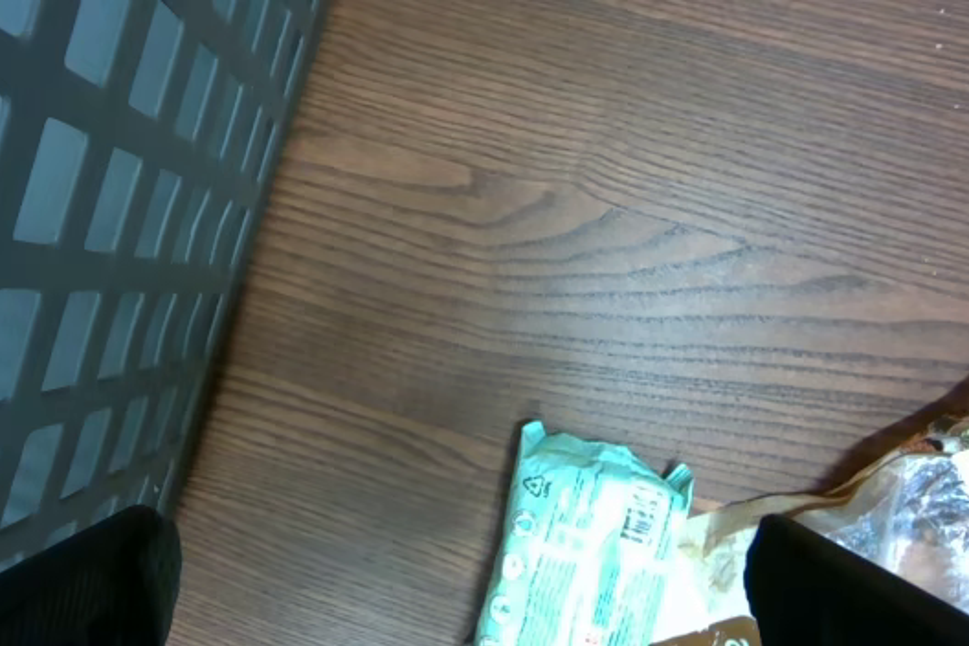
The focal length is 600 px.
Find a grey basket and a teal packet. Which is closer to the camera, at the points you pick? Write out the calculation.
Grey basket: pixel (77, 120), depth ~ 13.0 cm
Teal packet: pixel (595, 514), depth ~ 25.7 cm
Depths: 13.0 < 25.7
Closer: grey basket
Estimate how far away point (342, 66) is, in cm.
28.4
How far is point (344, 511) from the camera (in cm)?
28.9
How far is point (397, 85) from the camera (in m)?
0.283
